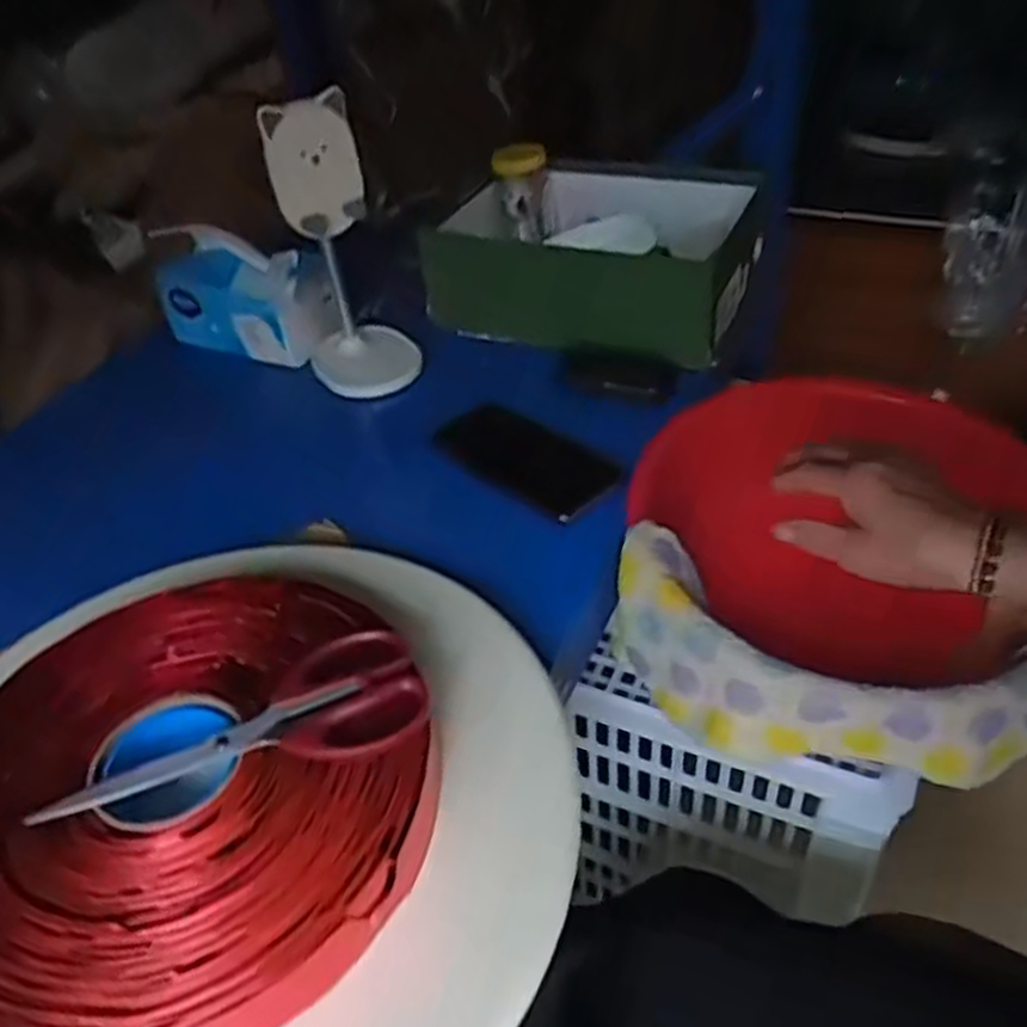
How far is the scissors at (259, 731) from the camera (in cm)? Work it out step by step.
Edge pixels: (23, 819), (424, 685)
Physical size across the view ≈ 22.9 cm
Apparent size = √((424 − 23)² + (819 − 685)²) = 423 px
Focal length ≈ 870 px
Depth = focal length × physical size ÷ apparent size = 870 × 22.9 ÷ 423 = 47.1 cm
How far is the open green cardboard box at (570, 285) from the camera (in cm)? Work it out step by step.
Edge pixels: (419, 234), (758, 256)
Physical size across the view ≈ 35.2 cm
Apparent size = √((758 − 419)² + (256 − 234)²) = 340 px
Depth = focal length × physical size ÷ apparent size = 870 × 35.2 ÷ 340 = 90.1 cm
